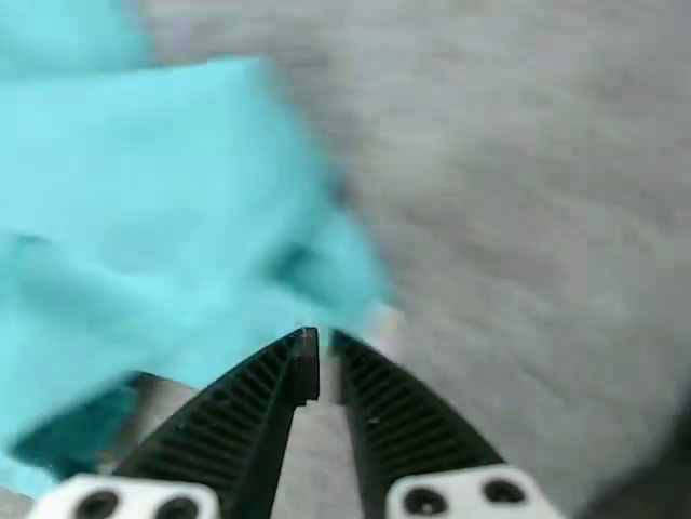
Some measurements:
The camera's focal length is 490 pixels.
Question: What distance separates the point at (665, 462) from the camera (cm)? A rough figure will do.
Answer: 19 centimetres

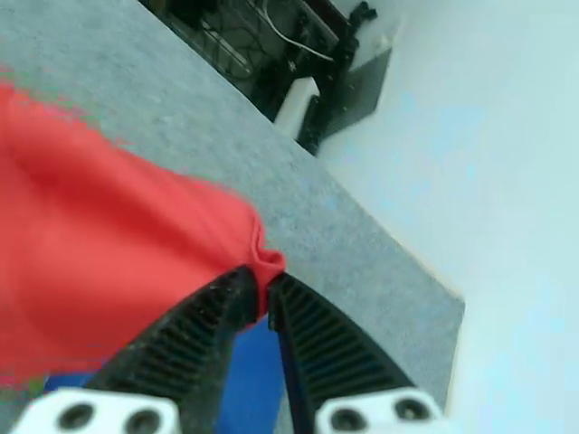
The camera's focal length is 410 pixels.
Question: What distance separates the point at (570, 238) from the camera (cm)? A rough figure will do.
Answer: 50 centimetres

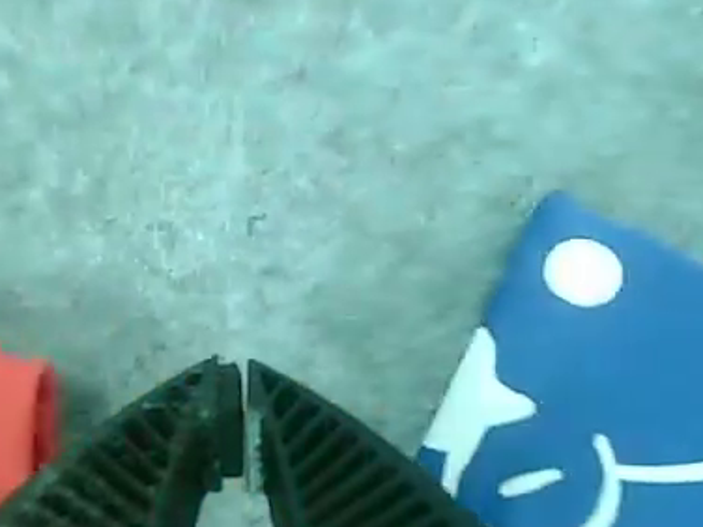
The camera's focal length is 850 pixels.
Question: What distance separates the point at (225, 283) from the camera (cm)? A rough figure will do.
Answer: 14 centimetres

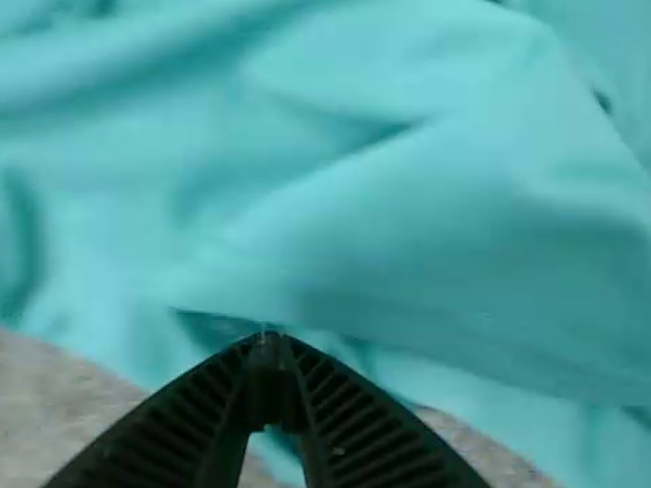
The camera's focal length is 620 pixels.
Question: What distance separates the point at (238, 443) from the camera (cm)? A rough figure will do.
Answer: 11 centimetres

